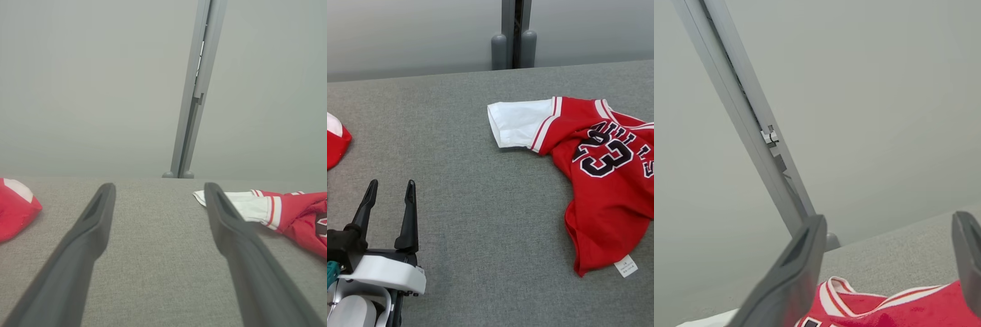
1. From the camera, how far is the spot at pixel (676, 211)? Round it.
27 inches
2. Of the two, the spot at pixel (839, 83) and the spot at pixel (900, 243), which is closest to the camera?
The spot at pixel (900, 243)
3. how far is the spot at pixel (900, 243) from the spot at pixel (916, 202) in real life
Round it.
12 inches
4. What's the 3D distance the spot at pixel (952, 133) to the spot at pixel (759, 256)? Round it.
19 inches
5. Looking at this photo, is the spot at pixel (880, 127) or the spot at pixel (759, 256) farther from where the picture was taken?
The spot at pixel (759, 256)
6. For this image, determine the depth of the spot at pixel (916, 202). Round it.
26 inches
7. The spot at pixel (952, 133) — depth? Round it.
23 inches
